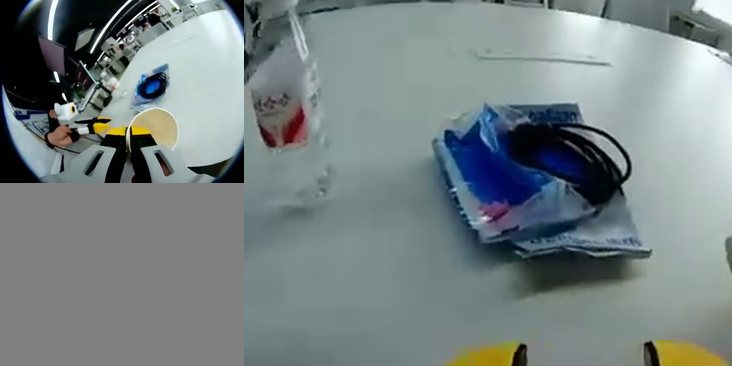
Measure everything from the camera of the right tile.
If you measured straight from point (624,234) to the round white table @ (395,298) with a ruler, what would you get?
about 178 millimeters
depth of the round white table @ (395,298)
about 197 millimeters
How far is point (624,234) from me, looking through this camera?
about 234 millimeters
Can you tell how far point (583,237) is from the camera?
about 226 millimeters
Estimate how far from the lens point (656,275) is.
about 219 millimeters
